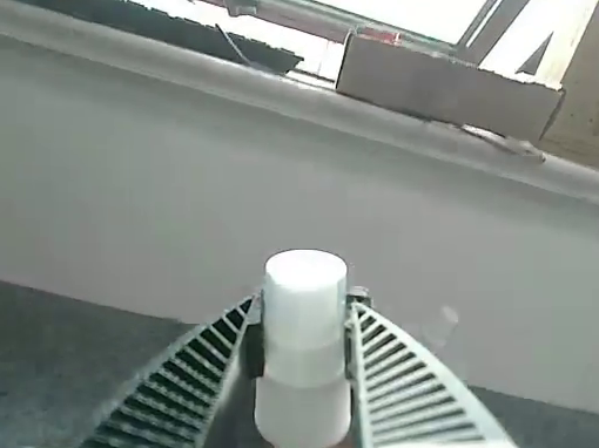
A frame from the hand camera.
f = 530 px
> Give me the depth of the spot at pixel (x=61, y=112).
About 18.2 inches
> Distance of the spot at pixel (x=418, y=14) from the lens?
About 27.8 inches
> Distance, the spot at pixel (x=383, y=405) to the spot at pixel (x=268, y=358)?
About 1.8 inches
> For my depth test, please say which of the spot at pixel (x=285, y=343) and the spot at pixel (x=391, y=38) is the farther object.
The spot at pixel (x=391, y=38)
> In this photo, does the spot at pixel (x=140, y=282) lie less than 13 inches from the point the shot was taken from?
No
> Find the distance between the spot at pixel (x=383, y=405) and the camera.
About 3.6 inches
